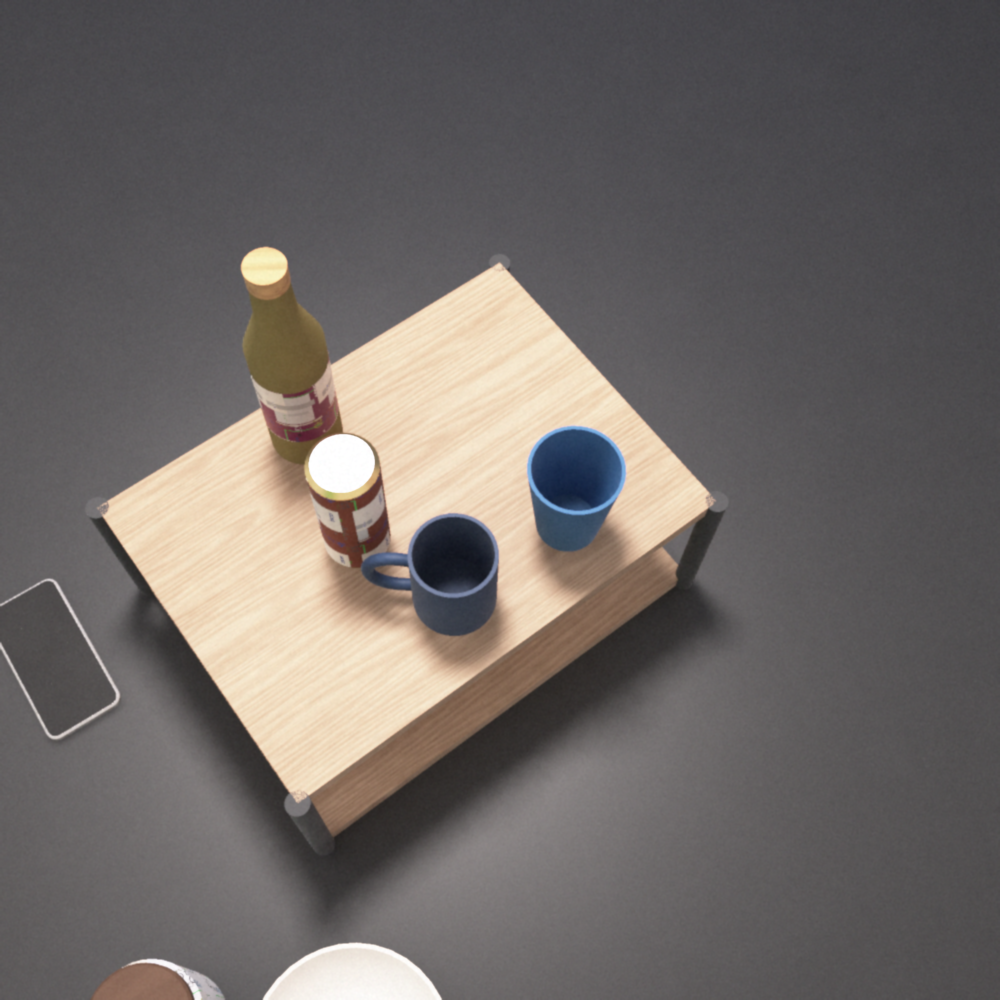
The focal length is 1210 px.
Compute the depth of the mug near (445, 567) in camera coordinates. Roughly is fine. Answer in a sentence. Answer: It's 96 cm away.
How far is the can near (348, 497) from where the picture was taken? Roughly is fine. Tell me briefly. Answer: 84 cm.
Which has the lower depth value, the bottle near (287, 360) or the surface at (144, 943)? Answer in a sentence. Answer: That would be the bottle near (287, 360).
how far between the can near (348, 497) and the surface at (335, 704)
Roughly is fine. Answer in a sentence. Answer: I get 17 cm.
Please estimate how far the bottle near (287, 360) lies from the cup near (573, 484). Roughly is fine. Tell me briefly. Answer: Somewhere around 25 cm.
